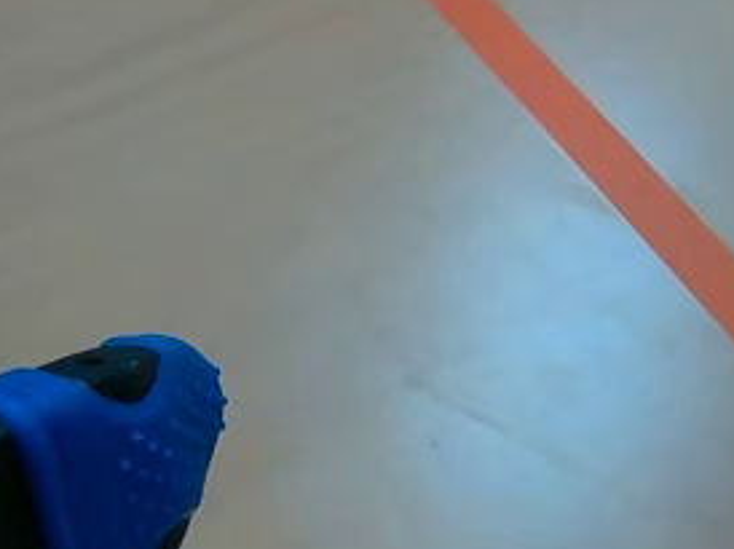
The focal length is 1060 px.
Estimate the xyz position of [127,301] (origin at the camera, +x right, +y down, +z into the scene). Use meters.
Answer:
(-0.070, 0.009, 0.331)

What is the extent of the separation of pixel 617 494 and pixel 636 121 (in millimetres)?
130

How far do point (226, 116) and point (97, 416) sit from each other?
11.01 inches

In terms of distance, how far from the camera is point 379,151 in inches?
13.74

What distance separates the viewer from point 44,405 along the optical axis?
8.9 centimetres

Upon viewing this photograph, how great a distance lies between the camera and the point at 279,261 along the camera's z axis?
33.2 centimetres

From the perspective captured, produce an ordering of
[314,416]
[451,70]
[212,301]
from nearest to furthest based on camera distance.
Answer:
[314,416] < [212,301] < [451,70]

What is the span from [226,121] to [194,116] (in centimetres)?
1.1

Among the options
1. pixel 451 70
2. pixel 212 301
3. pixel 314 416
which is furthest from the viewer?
pixel 451 70

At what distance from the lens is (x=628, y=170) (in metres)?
0.333

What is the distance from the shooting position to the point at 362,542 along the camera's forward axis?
0.281 metres

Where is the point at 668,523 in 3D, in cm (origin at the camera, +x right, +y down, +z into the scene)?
(8.0, 6.7, 27.1)

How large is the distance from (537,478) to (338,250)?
0.096 m

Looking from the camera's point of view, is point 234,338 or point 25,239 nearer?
point 234,338

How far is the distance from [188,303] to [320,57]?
102 mm

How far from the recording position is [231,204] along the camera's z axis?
345 mm

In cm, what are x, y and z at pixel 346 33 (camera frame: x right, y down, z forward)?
(-0.6, -8.3, 37.8)

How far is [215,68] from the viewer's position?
37.6 centimetres

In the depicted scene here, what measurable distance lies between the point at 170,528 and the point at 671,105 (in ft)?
0.915

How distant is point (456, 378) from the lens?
302mm

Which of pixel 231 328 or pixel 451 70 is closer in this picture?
pixel 231 328

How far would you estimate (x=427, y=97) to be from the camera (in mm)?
358

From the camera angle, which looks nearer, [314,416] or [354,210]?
[314,416]
